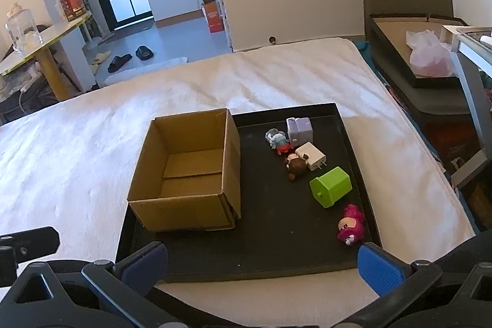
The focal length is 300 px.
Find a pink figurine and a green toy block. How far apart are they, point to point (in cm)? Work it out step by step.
Pink figurine: pixel (352, 229), depth ≈ 42.6 cm
Green toy block: pixel (334, 185), depth ≈ 46.5 cm
Difference across the image ≈ 6.7 cm
Depth difference = 46.5 − 42.6 = 3.9 cm
Total distance = √(difference across the image² + depth difference²) = √(6.7² + 3.9²) = 7.8 cm
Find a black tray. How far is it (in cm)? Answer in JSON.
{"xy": [285, 234], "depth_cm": 47.2}
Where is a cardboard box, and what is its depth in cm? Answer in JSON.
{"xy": [185, 185], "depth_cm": 54.9}
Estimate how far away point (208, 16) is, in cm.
227.6
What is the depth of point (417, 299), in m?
0.065
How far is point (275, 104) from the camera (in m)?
0.716
